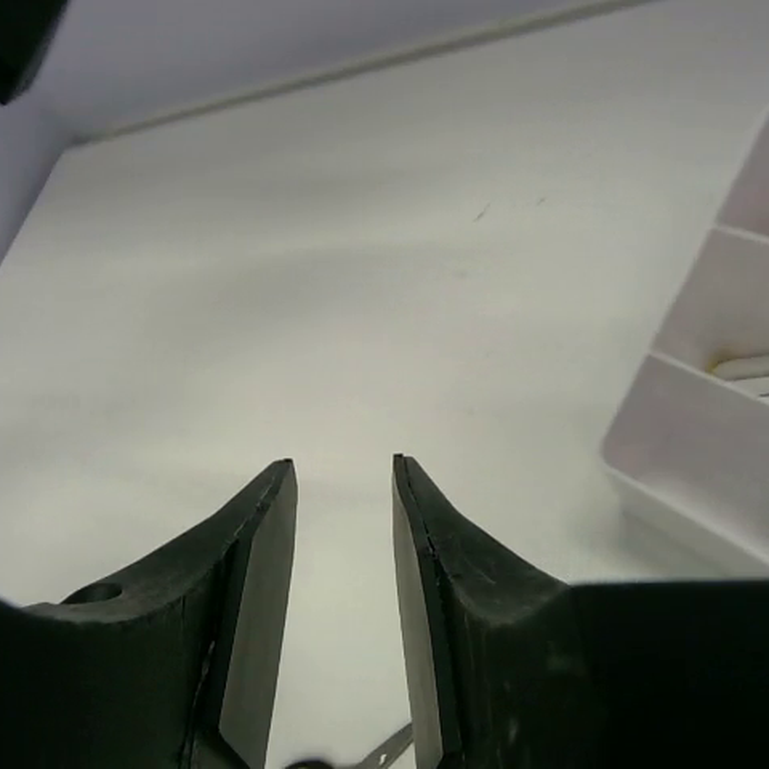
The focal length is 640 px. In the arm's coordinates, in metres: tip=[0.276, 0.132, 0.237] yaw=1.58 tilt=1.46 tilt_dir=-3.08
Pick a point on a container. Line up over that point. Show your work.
Container: pixel (723, 457)
Where the gripper would land: (560, 636)
Gap right in the image ≈ 0.091 m
Gap up in the image ≈ 0.059 m
Image right, in the arm's axes = (cos(yaw), sin(yaw)) = (cos(1.58), sin(1.58)) = (-0.009, 1.000)
Image up, in the arm's axes = (-sin(yaw), cos(yaw)) = (-1.000, -0.009)
Move = gap right × image right + gap up × image up = 0.091 × (-0.009, 1.000) + 0.059 × (-1.000, -0.009) = (-0.060, 0.090) m
Target = tip + move = (0.276, 0.132) + (-0.060, 0.090) = (0.216, 0.222) m
Distance to move = √((-0.060)² + 0.090²) = 0.108 m
Lined up before moving (within 0.02 m)? 0.108 ≥ 0.02, so no
